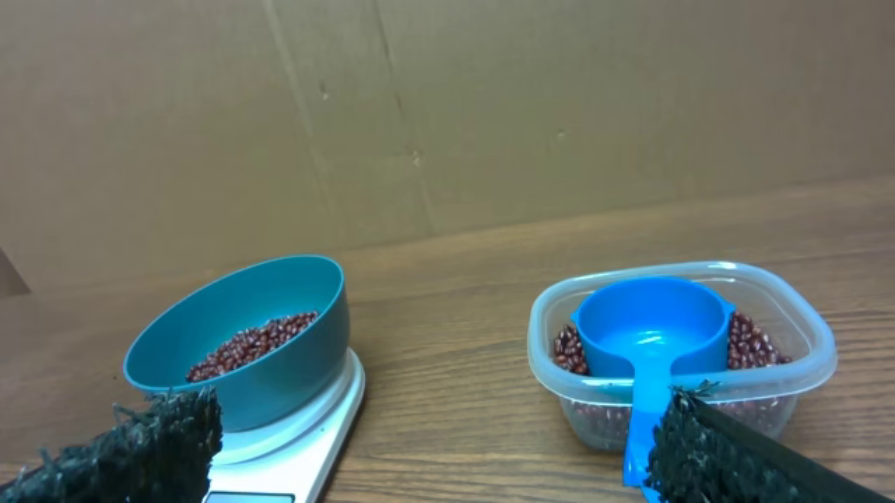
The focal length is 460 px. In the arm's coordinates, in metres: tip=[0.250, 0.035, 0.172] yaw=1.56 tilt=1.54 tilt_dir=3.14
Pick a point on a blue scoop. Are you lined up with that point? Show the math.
Blue scoop: at (650, 320)
Where the gripper would land if lowered vertically: below the picture
Offset right in the picture ≈ 0.108 m
Offset up in the picture ≈ 0.174 m
Picture right, in the arm's axes = (cos(yaw), sin(yaw)) = (cos(1.56), sin(1.56)) = (0.011, 1.000)
Picture up, in the arm's axes = (-sin(yaw), cos(yaw)) = (-1.000, 0.011)
Move = offset right · picture right + offset up · picture up = 0.108 · (0.011, 1.000) + 0.174 · (-1.000, 0.011) = (-0.173, 0.110) m
Goal = tip + move = (0.250, 0.035) + (-0.173, 0.110) = (0.077, 0.145) m
Length of the move = √((-0.173)² + 0.110²) = 0.205 m
Lined up (within 0.02 m)? 0.205 ≥ 0.02, so no
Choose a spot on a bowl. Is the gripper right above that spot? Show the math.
Bowl: at (290, 285)
Where the gripper would land if lowered vertically: below the picture
Offset right in the picture ≈ -0.173 m
Offset up in the picture ≈ 0.292 m
Picture right, in the arm's axes = (cos(yaw), sin(yaw)) = (cos(1.56), sin(1.56)) = (0.011, 1.000)
Picture up, in the arm's axes = (-sin(yaw), cos(yaw)) = (-1.000, 0.011)
Move = offset right · picture right + offset up · picture up = -0.173 · (0.011, 1.000) + 0.292 · (-1.000, 0.011) = (-0.294, -0.170) m
Goal = tip + move = (0.250, 0.035) + (-0.294, -0.170) = (-0.044, -0.135) m
Length of the move = √((-0.294)² + (-0.170)²) = 0.340 m
Lined up (within 0.02 m)? 0.340 ≥ 0.02, so no
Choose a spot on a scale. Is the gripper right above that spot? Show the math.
Scale: at (274, 460)
Where the gripper would land if lowered vertically: below the picture
Offset right in the picture ≈ -0.157 m
Offset up in the picture ≈ 0.141 m
Picture right, in the arm's axes = (cos(yaw), sin(yaw)) = (cos(1.56), sin(1.56)) = (0.011, 1.000)
Picture up, in the arm's axes = (-sin(yaw), cos(yaw)) = (-1.000, 0.011)
Move = offset right · picture right + offset up · picture up = -0.157 · (0.011, 1.000) + 0.141 · (-1.000, 0.011) = (-0.143, -0.155) m
Goal = tip + move = (0.250, 0.035) + (-0.143, -0.155) = (0.107, -0.120) m
Length of the move = √((-0.143)² + (-0.155)²) = 0.211 m
Lined up (within 0.02 m)? 0.211 ≥ 0.02, so no
